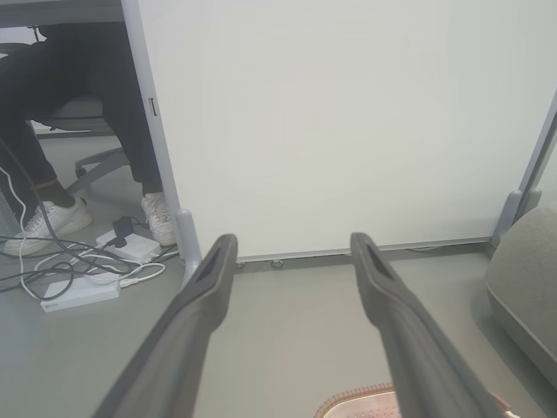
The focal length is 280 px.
point x=69, y=270 depth value: 35 inches
point x=82, y=118 depth from viewpoint: 42 inches
depth at point x=481, y=242: 37 inches
sensor-to-point x=494, y=171 distance: 30 inches
3D distance between point x=467, y=134 and point x=69, y=270: 48 inches
